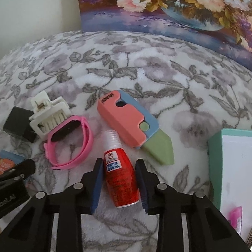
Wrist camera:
The real-world width of the red glue bottle seen at 120,178 is close to 2.5 cm.
From where the picture was taken, the red glue bottle seen at 120,178 is about 10.3 cm away.
Depth-wise, of the teal-rimmed white box seen at 216,148 and the pink wristband seen at 70,144, the nearer is the teal-rimmed white box.
